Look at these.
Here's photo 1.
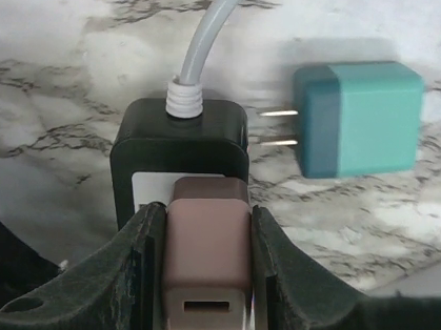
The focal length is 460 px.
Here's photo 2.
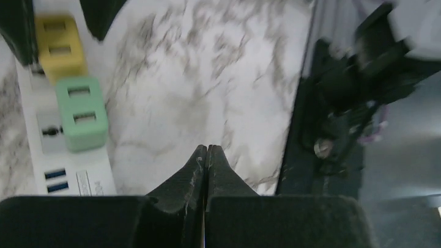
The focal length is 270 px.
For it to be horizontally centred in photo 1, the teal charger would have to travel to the left.
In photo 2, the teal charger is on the left.
